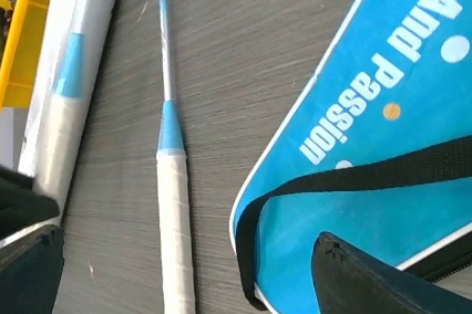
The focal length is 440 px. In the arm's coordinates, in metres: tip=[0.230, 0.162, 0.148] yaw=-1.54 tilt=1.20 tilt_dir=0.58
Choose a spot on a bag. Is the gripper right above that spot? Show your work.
Bag: pixel (407, 153)
Where the gripper would land: (372, 229)
Gap right in the picture: about 0.016 m
Gap up in the picture: about 0.039 m
Picture right, in the arm's axes = (cos(yaw), sin(yaw)) = (cos(-1.54), sin(-1.54)) = (0.031, -1.000)
Picture up, in the arm's axes = (-sin(yaw), cos(yaw)) = (1.000, 0.031)
Move = gap right * picture right + gap up * picture up = 0.016 * (0.031, -1.000) + 0.039 * (1.000, 0.031) = (0.039, -0.015) m
New position = tip + move = (0.230, 0.162) + (0.039, -0.015) = (0.269, 0.147) m
Distance to move = sqrt(0.039^2 + (-0.015)^2) = 0.042 m
Lined up (within 0.02 m)? 0.042 >= 0.02, so no
